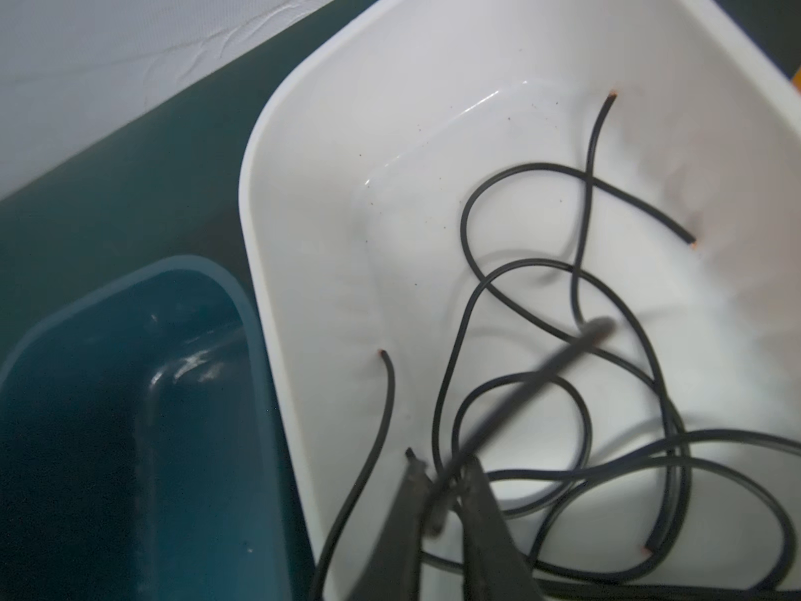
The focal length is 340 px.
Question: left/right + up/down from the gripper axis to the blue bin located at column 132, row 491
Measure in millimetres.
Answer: 175 mm to the left / 96 mm down

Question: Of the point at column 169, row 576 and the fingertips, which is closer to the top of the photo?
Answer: the fingertips

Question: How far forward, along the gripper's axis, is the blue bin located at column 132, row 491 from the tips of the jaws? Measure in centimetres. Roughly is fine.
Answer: ~6 cm

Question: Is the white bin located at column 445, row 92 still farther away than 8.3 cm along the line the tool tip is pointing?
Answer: yes

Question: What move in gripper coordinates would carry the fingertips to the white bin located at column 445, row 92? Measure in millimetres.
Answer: 5 mm to the right / 94 mm up / 125 mm forward

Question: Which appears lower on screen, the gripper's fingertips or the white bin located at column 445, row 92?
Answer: the gripper's fingertips

